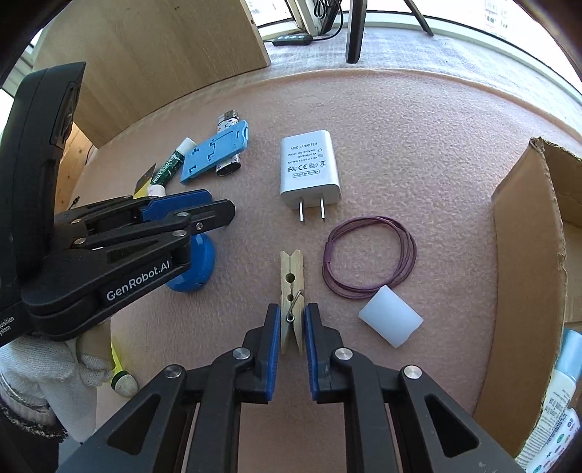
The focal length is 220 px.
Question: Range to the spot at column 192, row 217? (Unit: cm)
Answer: Looks like 12.6 centimetres.

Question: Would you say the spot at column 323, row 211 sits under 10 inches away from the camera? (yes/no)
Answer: Yes

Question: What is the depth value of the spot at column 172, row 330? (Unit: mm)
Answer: Roughly 156 millimetres from the viewpoint.

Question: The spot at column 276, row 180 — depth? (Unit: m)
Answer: I'd say 0.160 metres.

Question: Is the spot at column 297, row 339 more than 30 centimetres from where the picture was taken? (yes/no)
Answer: No

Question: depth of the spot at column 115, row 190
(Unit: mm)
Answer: Roughly 262 millimetres.

